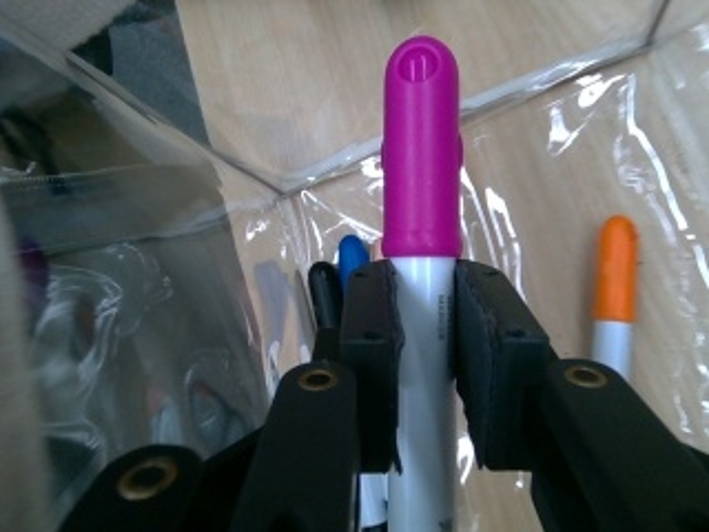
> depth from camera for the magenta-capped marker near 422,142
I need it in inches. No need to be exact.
4 inches.
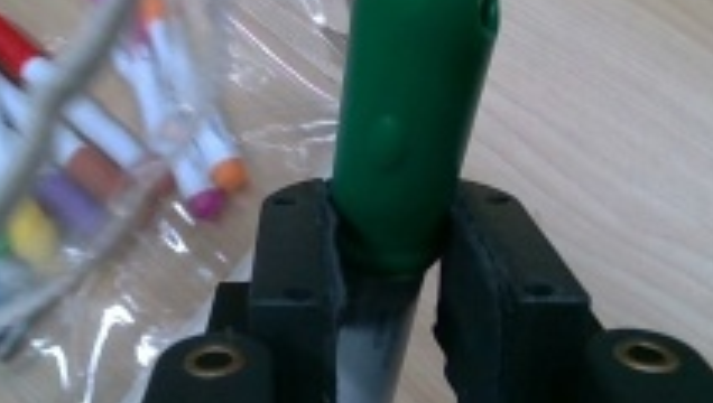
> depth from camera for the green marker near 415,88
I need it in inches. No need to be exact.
3 inches.
